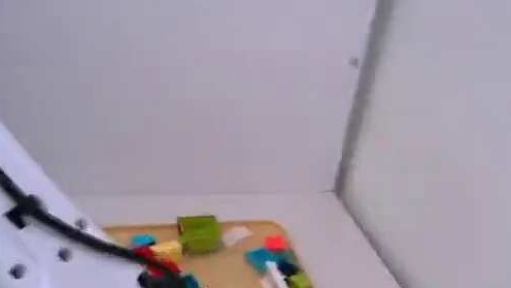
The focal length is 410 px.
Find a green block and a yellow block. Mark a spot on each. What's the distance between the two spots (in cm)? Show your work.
Green block: pixel (300, 283), depth ≈ 63.9 cm
Yellow block: pixel (169, 250), depth ≈ 66.2 cm
Offset in the image plane ≈ 21.8 cm
Depth offset = 66.2 - 63.9 = 2.3 cm
Distance = √(offset in the image plane² + depth offset²) = √(21.8² + 2.3²) = 21.9 cm
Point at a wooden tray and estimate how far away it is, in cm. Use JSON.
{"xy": [225, 273], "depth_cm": 67.6}
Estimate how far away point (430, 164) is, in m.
0.683
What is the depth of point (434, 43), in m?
0.671
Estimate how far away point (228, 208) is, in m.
0.858
